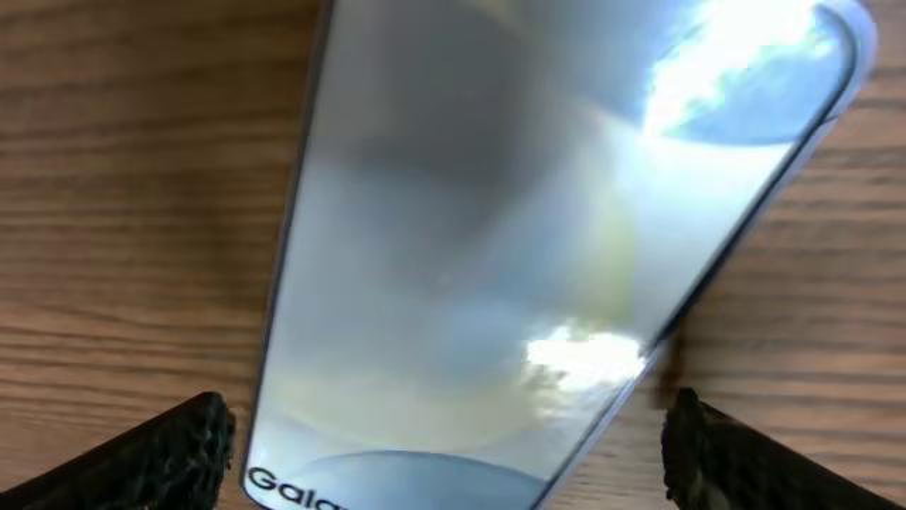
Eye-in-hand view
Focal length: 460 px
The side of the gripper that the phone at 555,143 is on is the right.
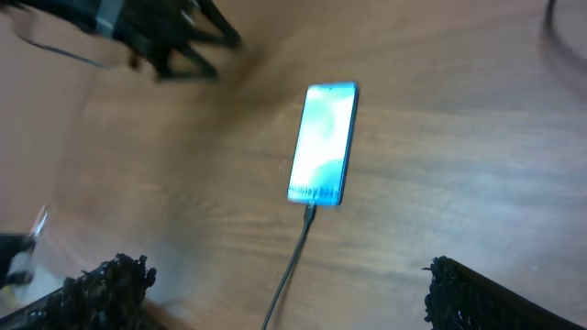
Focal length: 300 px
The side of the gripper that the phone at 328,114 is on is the right.
